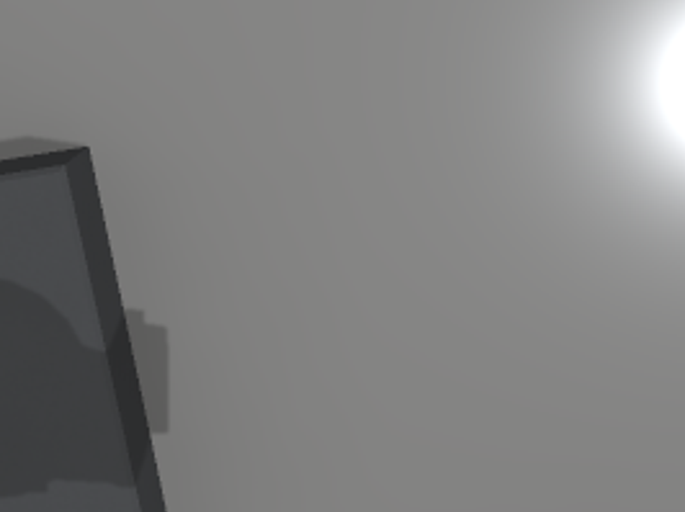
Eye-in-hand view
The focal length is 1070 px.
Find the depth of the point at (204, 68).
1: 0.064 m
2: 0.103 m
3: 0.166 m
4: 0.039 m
3

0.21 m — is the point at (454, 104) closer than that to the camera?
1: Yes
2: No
1

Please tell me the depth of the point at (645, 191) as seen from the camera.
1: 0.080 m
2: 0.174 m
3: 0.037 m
2

